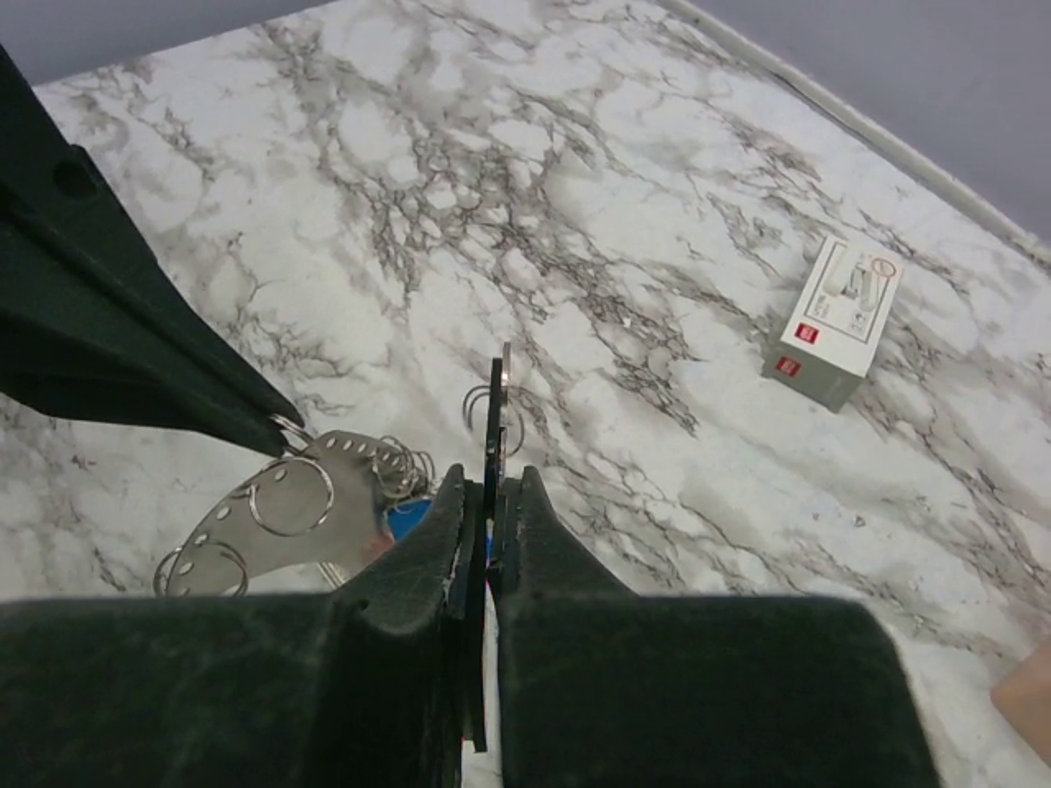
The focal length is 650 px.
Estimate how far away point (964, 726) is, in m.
0.310
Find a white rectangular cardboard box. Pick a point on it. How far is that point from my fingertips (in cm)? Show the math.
Where the fingertips would meet: at (505, 483), depth ~ 14.9 cm
White rectangular cardboard box: at (823, 353), depth ~ 38.4 cm
Ahead = object depth - fingertip depth = 38.4 - 14.9 = 23.5 cm
Right of the fingertips ~ 18.2 cm
Down from the fingertips ~ -4.6 cm
Total distance = sqrt(ahead**2 + right**2 + down**2) = sqrt(23.5**2 + 18.2**2 + (-4.6)**2) = 30.1 cm
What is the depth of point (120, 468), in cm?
35.3
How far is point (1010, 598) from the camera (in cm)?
34.5
